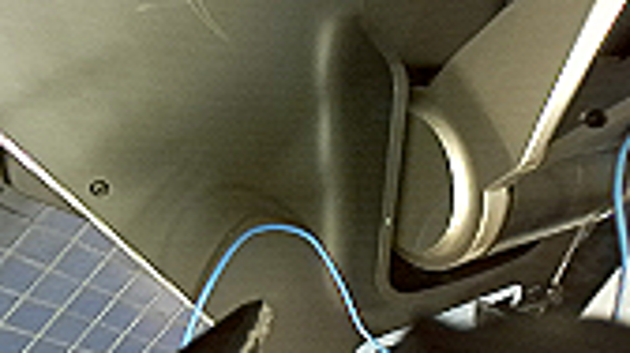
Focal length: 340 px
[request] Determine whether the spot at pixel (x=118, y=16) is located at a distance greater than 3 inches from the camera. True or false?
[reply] true
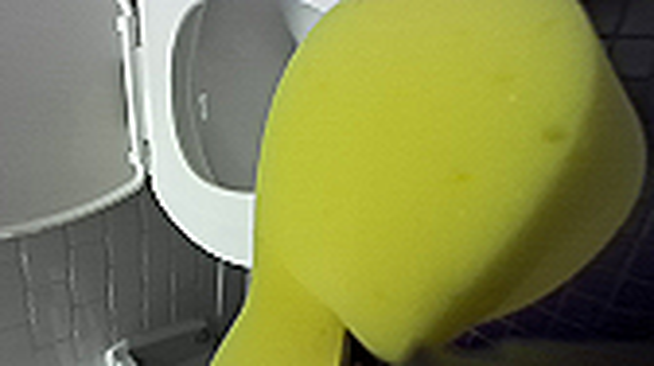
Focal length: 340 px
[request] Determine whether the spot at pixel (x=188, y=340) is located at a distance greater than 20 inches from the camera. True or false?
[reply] true
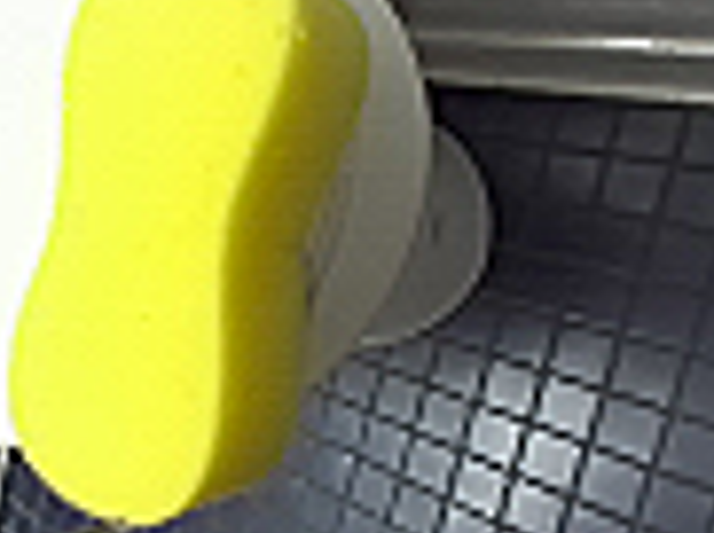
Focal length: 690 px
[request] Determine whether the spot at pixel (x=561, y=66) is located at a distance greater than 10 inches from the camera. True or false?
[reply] true
